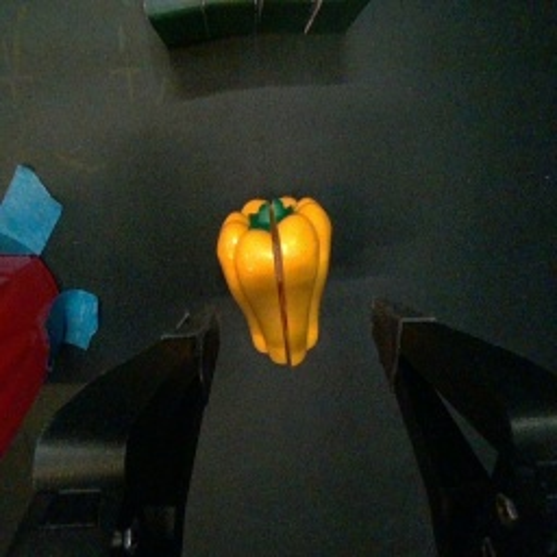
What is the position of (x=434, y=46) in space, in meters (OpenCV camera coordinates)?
(0.080, -0.090, 0.176)

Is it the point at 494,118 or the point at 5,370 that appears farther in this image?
the point at 494,118

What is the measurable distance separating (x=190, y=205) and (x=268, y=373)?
3.28 inches

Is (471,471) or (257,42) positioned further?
(257,42)

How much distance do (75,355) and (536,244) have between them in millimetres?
271

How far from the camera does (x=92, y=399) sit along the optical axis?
0.266 ft

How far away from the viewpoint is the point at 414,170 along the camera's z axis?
0.614 ft

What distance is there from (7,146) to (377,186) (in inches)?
7.30

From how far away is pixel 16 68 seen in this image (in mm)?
156

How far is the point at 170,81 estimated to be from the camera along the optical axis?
0.542ft

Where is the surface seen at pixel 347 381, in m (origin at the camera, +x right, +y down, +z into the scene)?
(0.040, 0.048, 0.206)

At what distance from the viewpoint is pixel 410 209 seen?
7.52 inches

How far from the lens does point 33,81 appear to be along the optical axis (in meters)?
0.158

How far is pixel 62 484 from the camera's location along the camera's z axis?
69mm

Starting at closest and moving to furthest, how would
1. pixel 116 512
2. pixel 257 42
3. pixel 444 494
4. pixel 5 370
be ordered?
pixel 116 512
pixel 444 494
pixel 5 370
pixel 257 42

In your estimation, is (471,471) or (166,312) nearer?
(471,471)

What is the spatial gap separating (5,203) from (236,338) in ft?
0.404

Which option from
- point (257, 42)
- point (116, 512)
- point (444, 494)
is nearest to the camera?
point (116, 512)

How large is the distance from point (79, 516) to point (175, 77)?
14.7 centimetres

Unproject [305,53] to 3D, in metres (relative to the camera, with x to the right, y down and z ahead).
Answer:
(0.013, -0.084, 0.170)

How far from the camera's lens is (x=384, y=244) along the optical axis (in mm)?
193

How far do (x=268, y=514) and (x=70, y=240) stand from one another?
16.8 centimetres

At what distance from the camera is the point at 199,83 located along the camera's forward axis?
0.167 metres
